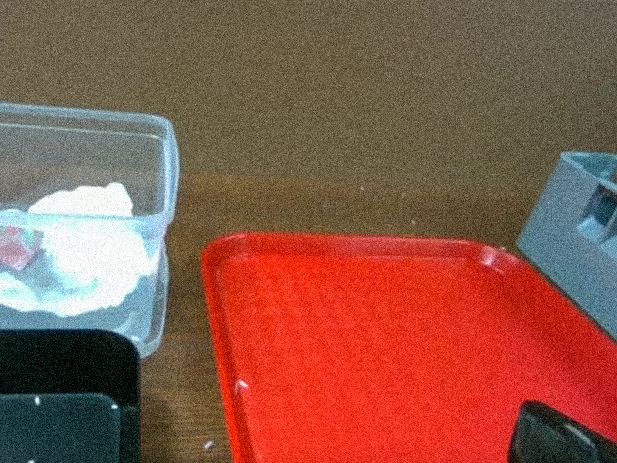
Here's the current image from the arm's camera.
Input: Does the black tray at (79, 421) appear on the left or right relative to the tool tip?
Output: Left
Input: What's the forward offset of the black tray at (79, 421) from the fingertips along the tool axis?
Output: 15.5 cm
